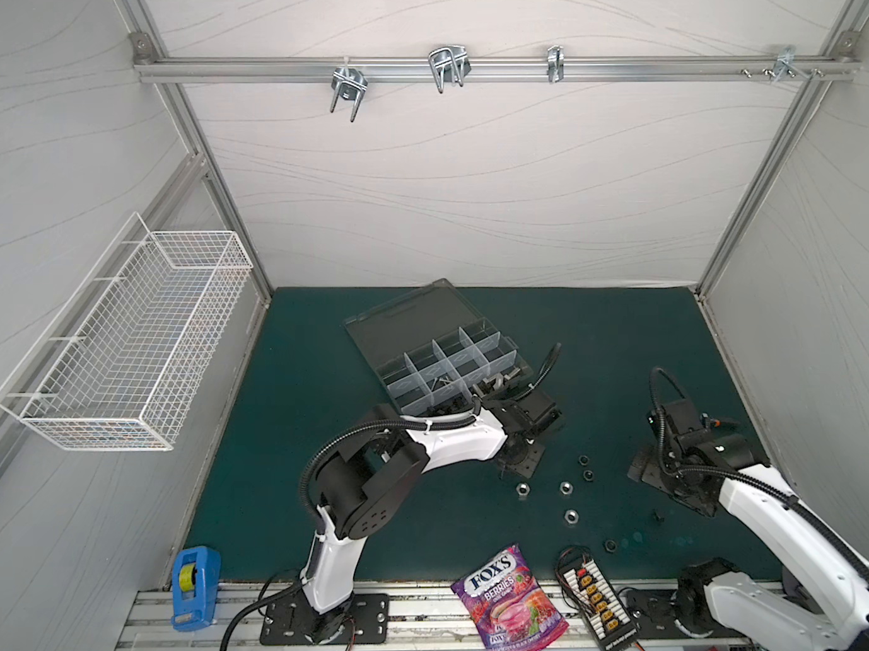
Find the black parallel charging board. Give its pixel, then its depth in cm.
(584, 579), 77.0 cm
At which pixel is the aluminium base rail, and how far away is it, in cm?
(731, 608), 61.1 cm
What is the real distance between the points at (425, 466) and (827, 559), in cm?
41.1
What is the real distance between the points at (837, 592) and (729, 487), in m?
0.13
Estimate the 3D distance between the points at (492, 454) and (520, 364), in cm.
41.4
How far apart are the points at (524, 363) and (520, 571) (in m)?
0.43
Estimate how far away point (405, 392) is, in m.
1.03
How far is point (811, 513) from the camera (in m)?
0.49
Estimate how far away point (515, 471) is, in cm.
83.2
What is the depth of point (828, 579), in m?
0.45
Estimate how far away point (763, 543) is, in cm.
52.7
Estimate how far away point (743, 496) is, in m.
0.53
